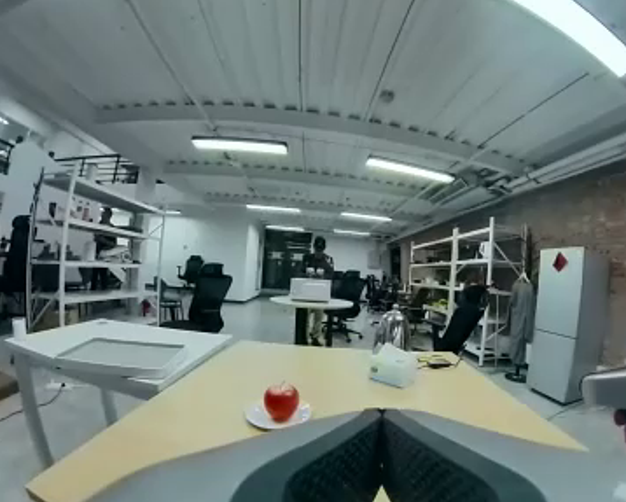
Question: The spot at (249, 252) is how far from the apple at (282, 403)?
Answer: Taking depth into account, the apple at (282, 403) and the spot at (249, 252) are 5.57 m apart.

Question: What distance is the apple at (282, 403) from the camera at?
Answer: From where the picture was taken, the apple at (282, 403) is about 0.51 m away.

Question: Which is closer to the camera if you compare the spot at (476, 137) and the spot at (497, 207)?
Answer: From the camera's viewpoint, the closer of the spot at (476, 137) and the spot at (497, 207) is the spot at (476, 137).

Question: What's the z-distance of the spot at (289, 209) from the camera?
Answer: Measured from the camera, the spot at (289, 209) is 5.64 m away.

